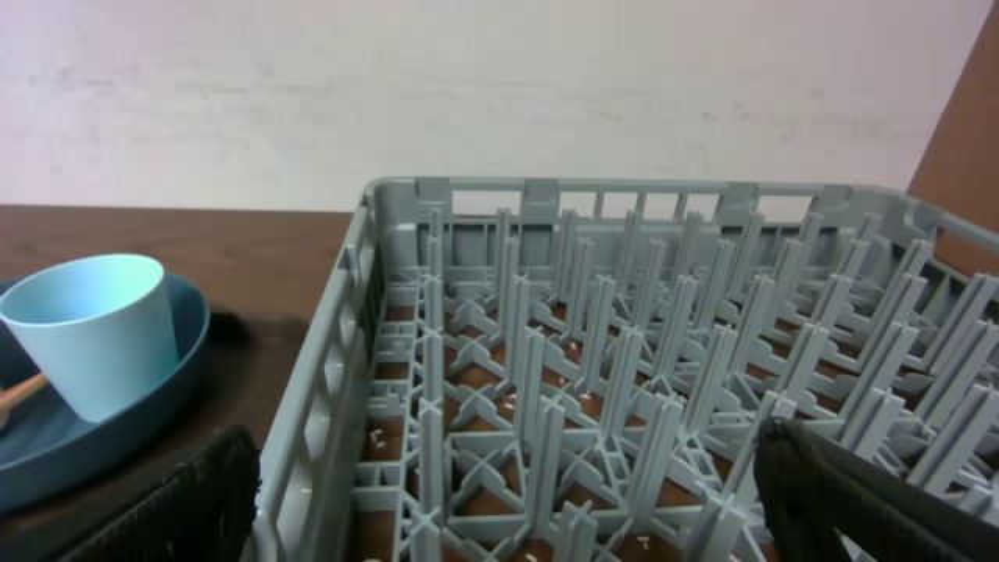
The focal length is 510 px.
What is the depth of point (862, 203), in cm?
44.6
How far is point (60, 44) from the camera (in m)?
0.505
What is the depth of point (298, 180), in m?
0.586
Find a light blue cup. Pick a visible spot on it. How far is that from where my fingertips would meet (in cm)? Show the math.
Where the fingertips would meet: at (493, 465), depth: about 9.5 cm
Light blue cup: at (85, 352), depth: about 26.5 cm
Forward = object depth - fingertip depth = 26.5 - 9.5 = 17.0 cm
Right of the fingertips: about -21.7 cm
Down from the fingertips: about 0.4 cm
Straight-line distance = sqrt(forward^2 + right^2 + down^2) = sqrt(17.0^2 + (-21.7)^2 + 0.4^2) = 27.6 cm
